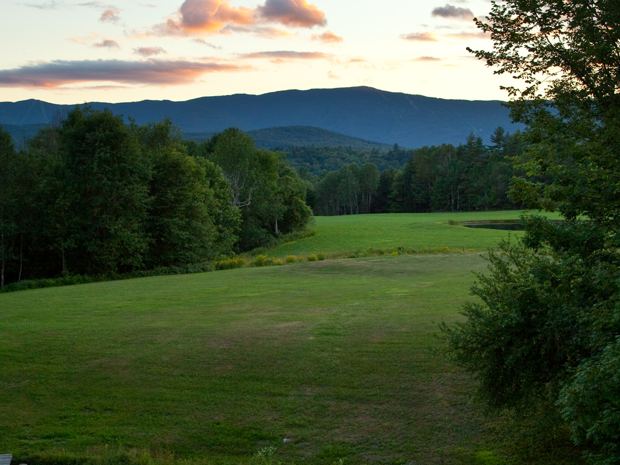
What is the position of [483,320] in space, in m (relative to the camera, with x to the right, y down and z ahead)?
(4.26, 2.19, 15.64)

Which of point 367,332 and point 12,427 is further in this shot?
point 367,332

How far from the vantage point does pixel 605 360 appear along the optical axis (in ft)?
31.8

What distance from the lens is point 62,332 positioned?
26.3 m

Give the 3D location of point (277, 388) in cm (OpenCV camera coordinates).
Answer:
(-106, 504, 2011)

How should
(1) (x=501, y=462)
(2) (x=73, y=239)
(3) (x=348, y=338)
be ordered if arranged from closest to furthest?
(1) (x=501, y=462)
(3) (x=348, y=338)
(2) (x=73, y=239)

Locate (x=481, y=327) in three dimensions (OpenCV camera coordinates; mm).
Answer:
(4223, 2365, 15730)

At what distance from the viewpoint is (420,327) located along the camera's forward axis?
25.4m

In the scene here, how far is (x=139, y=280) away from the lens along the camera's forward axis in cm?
4614

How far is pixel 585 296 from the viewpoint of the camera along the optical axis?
12.7 m

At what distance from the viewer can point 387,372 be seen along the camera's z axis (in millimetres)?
20995

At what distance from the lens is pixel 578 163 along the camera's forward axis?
13.1m

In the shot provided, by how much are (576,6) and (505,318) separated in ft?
22.7

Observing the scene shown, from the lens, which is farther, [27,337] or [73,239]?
[73,239]

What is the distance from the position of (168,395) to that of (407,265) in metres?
29.2

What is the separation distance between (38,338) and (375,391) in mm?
14221

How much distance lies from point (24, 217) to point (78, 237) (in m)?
5.03

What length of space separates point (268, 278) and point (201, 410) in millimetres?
24895

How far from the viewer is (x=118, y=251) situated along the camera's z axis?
5231 cm

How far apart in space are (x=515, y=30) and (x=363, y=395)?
11.6m

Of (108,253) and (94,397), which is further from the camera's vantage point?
(108,253)

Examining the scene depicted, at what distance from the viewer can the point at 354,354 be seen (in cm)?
2278

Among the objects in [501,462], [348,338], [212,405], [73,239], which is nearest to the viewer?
[501,462]
